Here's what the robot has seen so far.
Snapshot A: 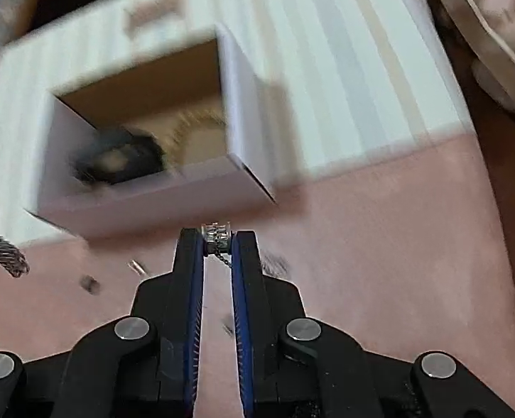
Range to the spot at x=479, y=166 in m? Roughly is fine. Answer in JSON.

{"result_m": 0.28}

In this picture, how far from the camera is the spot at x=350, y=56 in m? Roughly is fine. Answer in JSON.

{"result_m": 0.35}

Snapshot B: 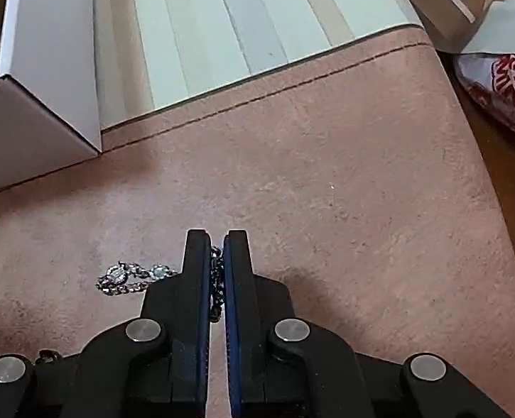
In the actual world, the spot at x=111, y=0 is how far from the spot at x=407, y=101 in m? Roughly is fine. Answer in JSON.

{"result_m": 0.17}

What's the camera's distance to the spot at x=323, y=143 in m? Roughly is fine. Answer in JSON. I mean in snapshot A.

{"result_m": 0.33}

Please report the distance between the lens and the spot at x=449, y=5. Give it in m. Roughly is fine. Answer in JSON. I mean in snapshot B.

{"result_m": 0.49}

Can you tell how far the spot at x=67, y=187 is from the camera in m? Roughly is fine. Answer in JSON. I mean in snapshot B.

{"result_m": 0.19}

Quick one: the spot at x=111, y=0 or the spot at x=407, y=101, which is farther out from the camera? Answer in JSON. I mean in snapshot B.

{"result": "spot at x=111, y=0"}

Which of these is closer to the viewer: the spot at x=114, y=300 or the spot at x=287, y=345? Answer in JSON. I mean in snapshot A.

{"result": "spot at x=287, y=345"}

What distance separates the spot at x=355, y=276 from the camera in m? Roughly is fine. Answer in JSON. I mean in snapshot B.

{"result_m": 0.16}

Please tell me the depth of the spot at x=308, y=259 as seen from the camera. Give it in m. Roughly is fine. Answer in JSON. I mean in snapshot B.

{"result_m": 0.16}

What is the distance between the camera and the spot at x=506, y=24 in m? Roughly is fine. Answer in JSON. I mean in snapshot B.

{"result_m": 0.47}

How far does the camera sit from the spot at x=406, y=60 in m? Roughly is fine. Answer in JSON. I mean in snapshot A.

{"result_m": 0.33}

